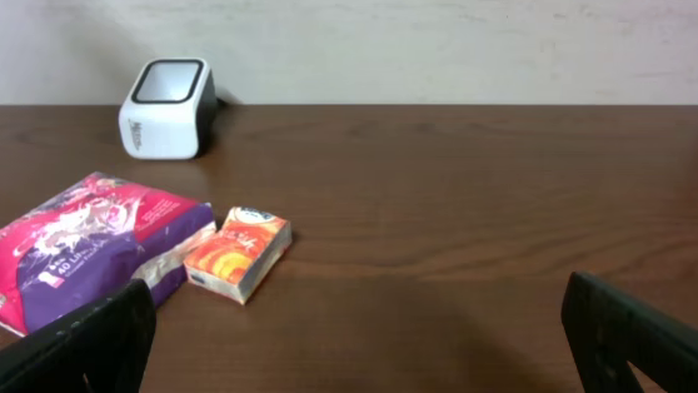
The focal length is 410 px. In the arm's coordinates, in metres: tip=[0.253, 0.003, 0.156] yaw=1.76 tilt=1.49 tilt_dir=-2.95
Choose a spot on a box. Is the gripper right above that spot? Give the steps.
Box: at (228, 265)
Where the gripper would land: below the picture
Gap right in the picture: about -0.092 m
Gap up in the picture: about 0.153 m
Picture right, in the arm's axes = (cos(yaw), sin(yaw)) = (cos(1.76), sin(1.76)) = (-0.188, 0.982)
Picture up, in the arm's axes = (-sin(yaw), cos(yaw)) = (-0.982, -0.188)
Move = gap right * picture right + gap up * picture up = -0.092 * (-0.188, 0.982) + 0.153 * (-0.982, -0.188) = (-0.133, -0.119) m
Goal = tip + move = (0.253, 0.003) + (-0.133, -0.119) = (0.120, -0.116) m
Length of the move = sqrt((-0.133)^2 + (-0.119)^2) = 0.178 m
Lined up (within 0.02 m)? 0.178 >= 0.02, so no
